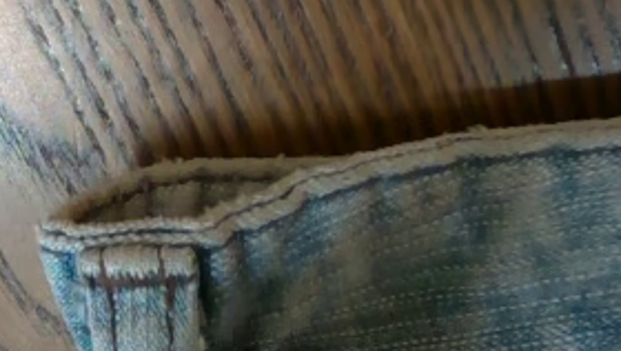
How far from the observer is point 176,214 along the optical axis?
8.8 cm

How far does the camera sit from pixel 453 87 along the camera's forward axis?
8.9 centimetres

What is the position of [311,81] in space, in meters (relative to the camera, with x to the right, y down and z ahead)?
(0.000, -0.011, 0.089)

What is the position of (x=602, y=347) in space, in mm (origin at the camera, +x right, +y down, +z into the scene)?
(33, 20, 90)

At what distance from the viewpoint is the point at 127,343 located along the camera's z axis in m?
0.077

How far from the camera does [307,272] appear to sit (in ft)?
0.280

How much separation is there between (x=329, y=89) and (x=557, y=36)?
26mm

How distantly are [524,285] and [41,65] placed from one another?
6.4cm

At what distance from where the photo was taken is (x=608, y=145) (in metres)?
0.081

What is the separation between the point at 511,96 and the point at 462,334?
2.9 centimetres

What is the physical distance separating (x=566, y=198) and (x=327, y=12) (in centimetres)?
3.3

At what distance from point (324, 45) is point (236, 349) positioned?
1.49 inches

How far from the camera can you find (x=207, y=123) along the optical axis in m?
0.091

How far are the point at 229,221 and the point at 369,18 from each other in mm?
29

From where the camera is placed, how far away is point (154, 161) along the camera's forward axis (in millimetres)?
94

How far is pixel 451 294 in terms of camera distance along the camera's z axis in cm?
8.9

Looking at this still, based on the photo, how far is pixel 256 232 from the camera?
80mm

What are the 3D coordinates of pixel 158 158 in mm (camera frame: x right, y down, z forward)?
(-20, -2, 94)
